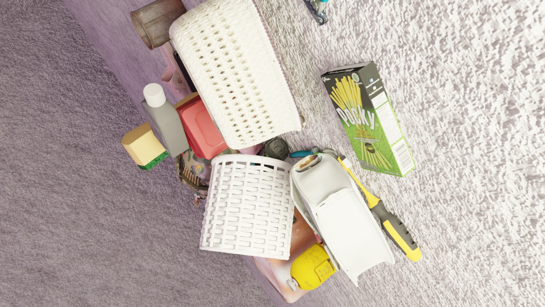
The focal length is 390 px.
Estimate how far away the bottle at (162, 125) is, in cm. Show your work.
Edge pixels: (147, 84), (180, 153)
True size across the line of sight ≈ 15.7 cm
Apparent size = sqrt((180 - 147)^2 + (153 - 84)^2) = 76 px
Distance = focal length * true size / apparent size = 390 * 15.7 / 76 = 80.6 cm
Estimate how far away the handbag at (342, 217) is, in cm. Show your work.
Edge pixels: (302, 158), (373, 266)
True size across the line of sight ≈ 21.6 cm
Apparent size = sqrt((373 - 302)^2 + (266 - 158)^2) = 129 px
Distance = focal length * true size / apparent size = 390 * 21.6 / 129 = 65.3 cm
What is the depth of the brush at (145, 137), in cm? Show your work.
Edge pixels: (121, 140), (197, 94)
True size across the line of sight ≈ 23.2 cm
Apparent size = sqrt((197 - 121)^2 + (140 - 94)^2) = 89 px
Distance = focal length * true size / apparent size = 390 * 23.2 / 89 = 101.7 cm
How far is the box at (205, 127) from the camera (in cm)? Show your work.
Edge pixels: (186, 97), (256, 153)
True size across the line of sight ≈ 19.3 cm
Apparent size = sqrt((256 - 186)^2 + (153 - 97)^2) = 90 px
Distance = focal length * true size / apparent size = 390 * 19.3 / 90 = 83.6 cm
